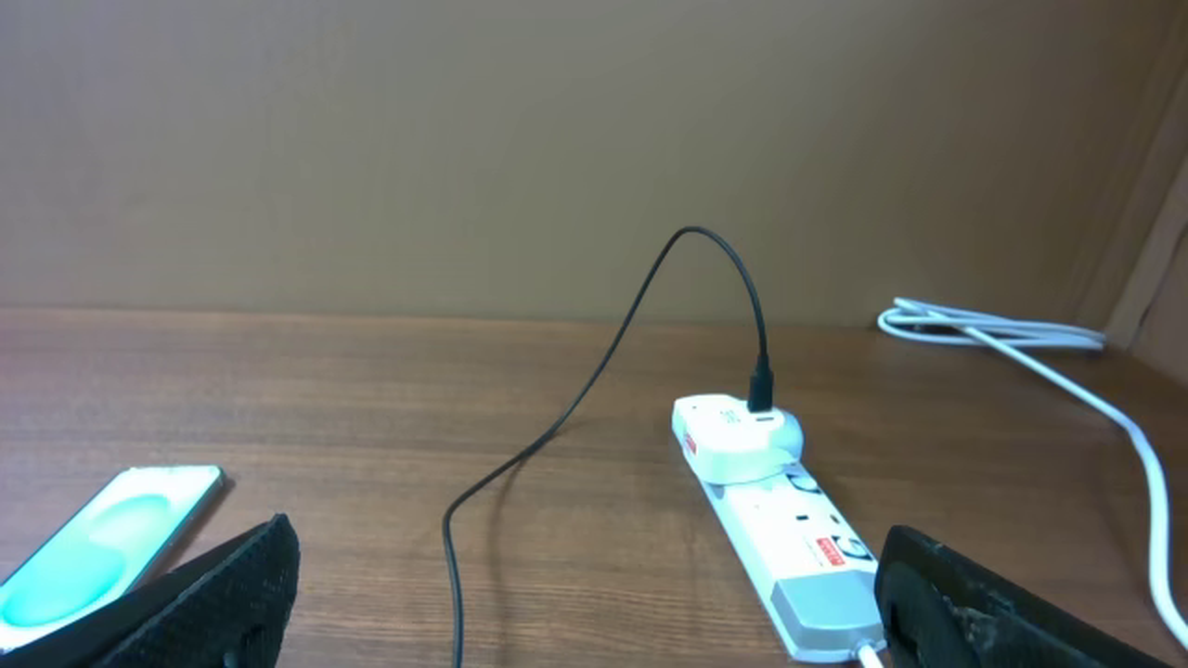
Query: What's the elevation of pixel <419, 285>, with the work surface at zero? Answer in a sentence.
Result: Pixel <419, 285> is 0.033 m above the work surface.
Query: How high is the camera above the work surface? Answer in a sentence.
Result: The camera is 0.262 m above the work surface.
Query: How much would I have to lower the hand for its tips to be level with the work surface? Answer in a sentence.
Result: To bring its tips level with the work surface, the hand must descend 0.190 m.
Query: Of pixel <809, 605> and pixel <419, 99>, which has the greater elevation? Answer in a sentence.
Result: Of pixel <809, 605> and pixel <419, 99>, pixel <419, 99> is higher.
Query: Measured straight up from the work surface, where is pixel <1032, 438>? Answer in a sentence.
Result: Pixel <1032, 438> is 0.000 m above the work surface.
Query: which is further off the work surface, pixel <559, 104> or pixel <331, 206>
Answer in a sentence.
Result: The one that's higher is pixel <559, 104>.
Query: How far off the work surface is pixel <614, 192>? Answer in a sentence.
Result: Relative to the work surface, the height of pixel <614, 192> is 0.136 m.
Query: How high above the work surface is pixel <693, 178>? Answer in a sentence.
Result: Pixel <693, 178> is 0.152 m above the work surface.
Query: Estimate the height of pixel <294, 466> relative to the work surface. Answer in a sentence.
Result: Pixel <294, 466> is 0.000 m above the work surface.
